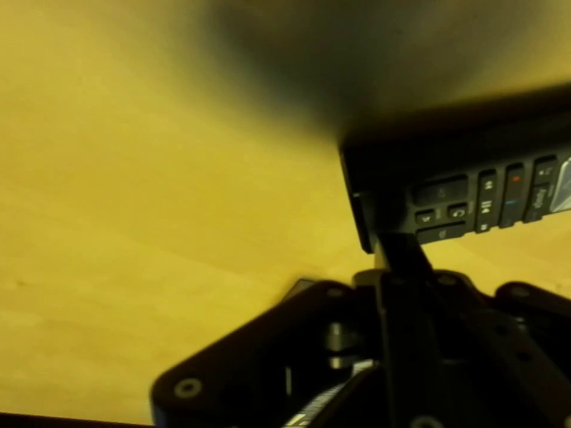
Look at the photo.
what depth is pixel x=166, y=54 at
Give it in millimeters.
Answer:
Approx. 144 millimeters.
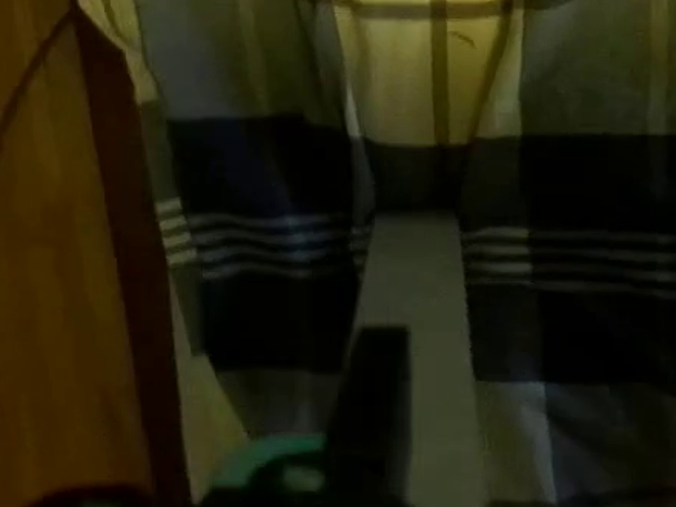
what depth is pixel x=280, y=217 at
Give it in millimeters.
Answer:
Approx. 649 millimeters.
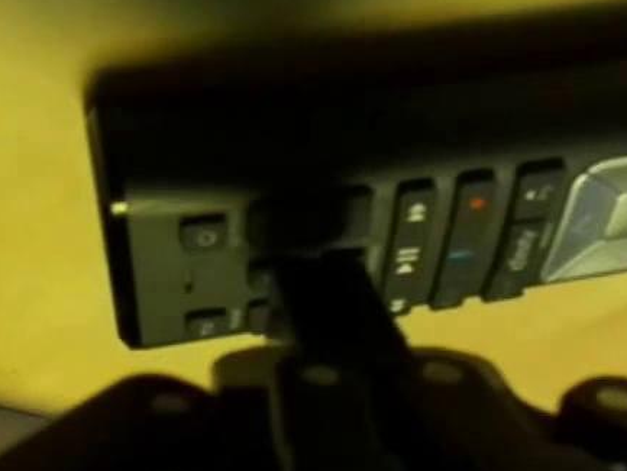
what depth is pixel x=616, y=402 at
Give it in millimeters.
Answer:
Approx. 128 millimeters.
